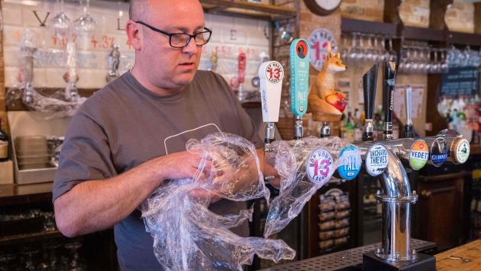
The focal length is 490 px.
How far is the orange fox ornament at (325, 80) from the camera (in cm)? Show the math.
Edges: (329, 46), (329, 122)
Actual size ≈ 20.4 cm
Size in the image = 122 − 46 = 76 px
Depth = focal length × actual size ÷ size in the image = 490 × 20.4 ÷ 76 = 131.5 cm
